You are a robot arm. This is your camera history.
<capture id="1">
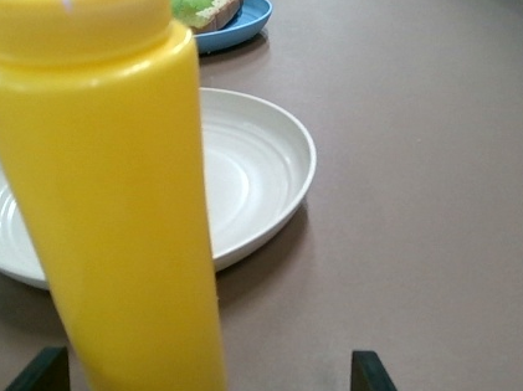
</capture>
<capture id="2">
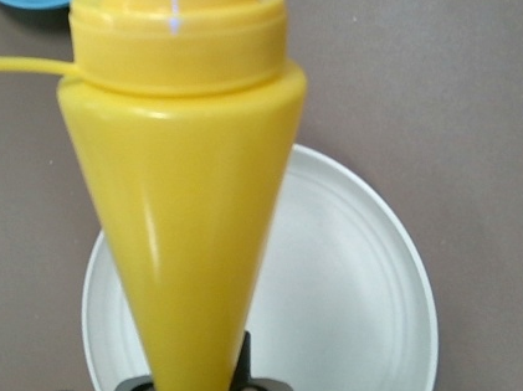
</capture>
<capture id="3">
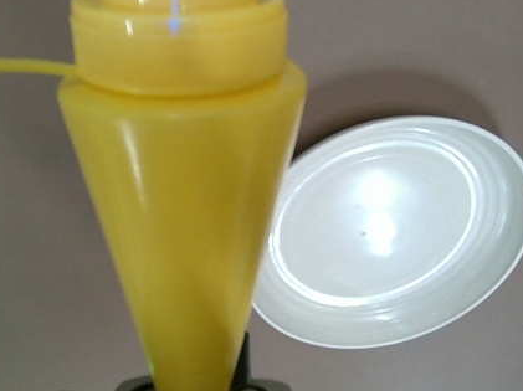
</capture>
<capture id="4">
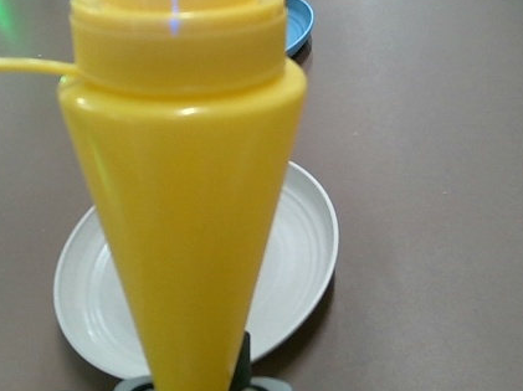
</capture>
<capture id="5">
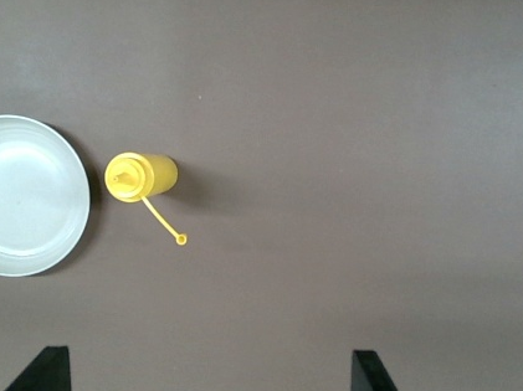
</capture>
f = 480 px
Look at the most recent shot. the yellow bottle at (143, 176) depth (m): 0.44
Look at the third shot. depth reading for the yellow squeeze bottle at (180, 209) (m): 0.09
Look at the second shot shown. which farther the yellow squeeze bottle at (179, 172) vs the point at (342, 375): point at (342, 375)
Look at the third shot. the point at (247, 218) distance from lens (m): 0.10
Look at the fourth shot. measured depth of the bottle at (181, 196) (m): 0.08
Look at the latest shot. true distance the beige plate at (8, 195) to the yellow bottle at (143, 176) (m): 0.25
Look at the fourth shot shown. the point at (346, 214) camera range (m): 0.36
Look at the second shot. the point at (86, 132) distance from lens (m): 0.08
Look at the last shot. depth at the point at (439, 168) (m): 0.59
